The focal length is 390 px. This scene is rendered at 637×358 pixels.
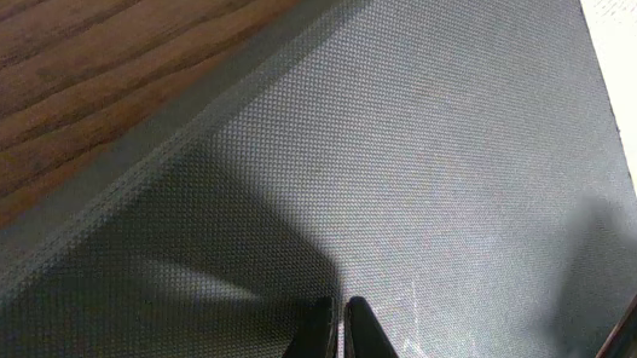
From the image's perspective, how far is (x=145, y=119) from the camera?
146 millimetres

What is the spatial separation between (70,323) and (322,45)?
73mm

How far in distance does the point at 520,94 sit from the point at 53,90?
0.150 m

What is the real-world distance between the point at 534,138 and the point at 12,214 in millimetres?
173

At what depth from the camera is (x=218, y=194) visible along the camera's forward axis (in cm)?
8.1

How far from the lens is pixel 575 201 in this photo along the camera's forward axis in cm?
13.8

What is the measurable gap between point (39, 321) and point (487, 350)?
124mm

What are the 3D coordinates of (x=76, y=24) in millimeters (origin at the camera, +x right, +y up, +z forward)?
(-80, 51, 132)

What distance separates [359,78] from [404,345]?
7.4 cm

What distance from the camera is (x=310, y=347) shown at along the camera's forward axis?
68 millimetres

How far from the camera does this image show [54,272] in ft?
0.231

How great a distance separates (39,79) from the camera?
131mm

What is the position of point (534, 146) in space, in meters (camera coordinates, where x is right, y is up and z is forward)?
(0.070, 0.010, 0.122)

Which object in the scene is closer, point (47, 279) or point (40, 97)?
point (47, 279)

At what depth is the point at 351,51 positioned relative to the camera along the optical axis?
90mm

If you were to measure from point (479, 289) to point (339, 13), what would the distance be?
9.2cm

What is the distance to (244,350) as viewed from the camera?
0.290ft

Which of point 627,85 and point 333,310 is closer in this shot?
point 333,310

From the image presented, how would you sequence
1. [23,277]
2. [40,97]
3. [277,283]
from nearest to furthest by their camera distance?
1. [23,277]
2. [277,283]
3. [40,97]

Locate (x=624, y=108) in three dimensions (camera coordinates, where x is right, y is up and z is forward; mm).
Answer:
(248, 57, 303)

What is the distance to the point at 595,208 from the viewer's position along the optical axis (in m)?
0.145

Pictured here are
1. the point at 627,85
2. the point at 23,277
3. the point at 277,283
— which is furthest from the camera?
the point at 627,85

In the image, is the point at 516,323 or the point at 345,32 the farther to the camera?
the point at 516,323
